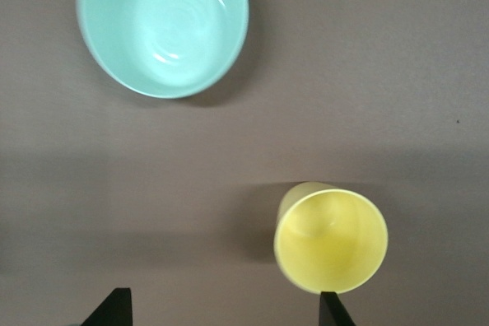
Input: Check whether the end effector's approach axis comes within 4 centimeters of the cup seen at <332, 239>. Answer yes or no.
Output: no
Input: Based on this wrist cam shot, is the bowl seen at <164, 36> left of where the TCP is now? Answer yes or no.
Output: yes
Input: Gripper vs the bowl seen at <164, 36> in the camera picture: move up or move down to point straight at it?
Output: Move the hand up.
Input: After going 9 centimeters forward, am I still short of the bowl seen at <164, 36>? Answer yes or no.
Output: yes
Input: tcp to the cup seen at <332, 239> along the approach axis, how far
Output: The cup seen at <332, 239> is 11.9 centimeters ahead.
